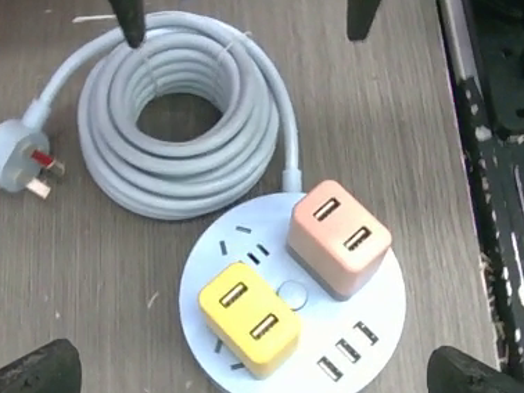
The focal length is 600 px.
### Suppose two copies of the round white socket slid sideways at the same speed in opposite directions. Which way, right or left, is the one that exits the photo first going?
right

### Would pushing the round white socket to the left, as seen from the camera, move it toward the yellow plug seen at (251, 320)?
yes

